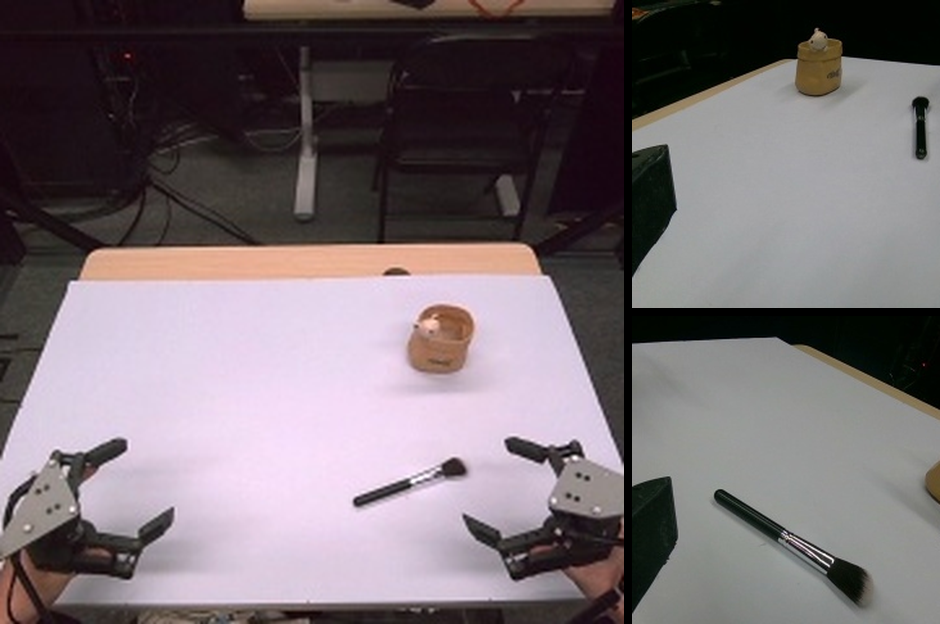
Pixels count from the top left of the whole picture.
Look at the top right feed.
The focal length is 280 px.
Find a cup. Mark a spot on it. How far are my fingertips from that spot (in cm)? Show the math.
Where the fingertips would meet: at (814, 158), depth: about 11.2 cm
Cup: at (819, 66), depth: about 45.2 cm
Forward = object depth - fingertip depth = 45.2 - 11.2 = 34.0 cm
Right of the fingertips: about 3.9 cm
Down from the fingertips: about -14.5 cm
Straight-line distance = sqrt(forward^2 + right^2 + down^2) = sqrt(34.0^2 + 3.9^2 + (-14.5)^2) = 37.2 cm
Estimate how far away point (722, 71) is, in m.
1.496
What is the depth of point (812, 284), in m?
0.196
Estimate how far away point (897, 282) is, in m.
0.192
